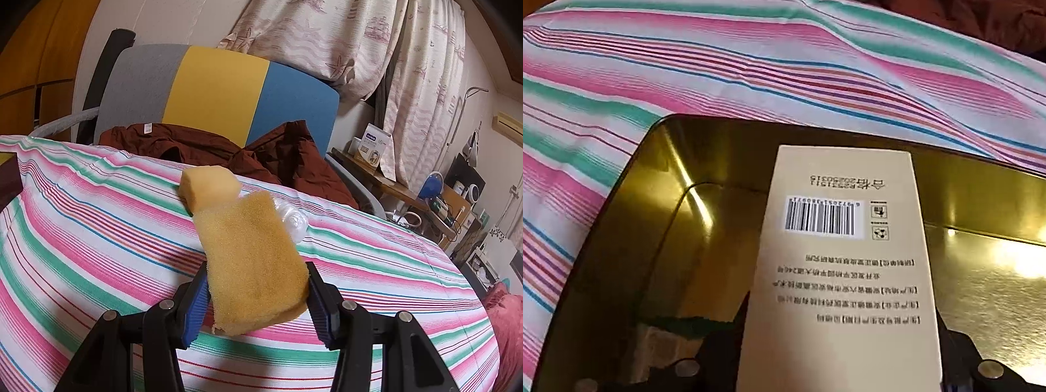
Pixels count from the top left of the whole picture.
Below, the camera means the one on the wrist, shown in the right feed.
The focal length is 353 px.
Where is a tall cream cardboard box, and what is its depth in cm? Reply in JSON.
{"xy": [838, 300], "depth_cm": 8.8}
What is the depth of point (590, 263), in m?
0.105
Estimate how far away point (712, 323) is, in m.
0.124
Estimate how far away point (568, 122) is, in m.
0.194
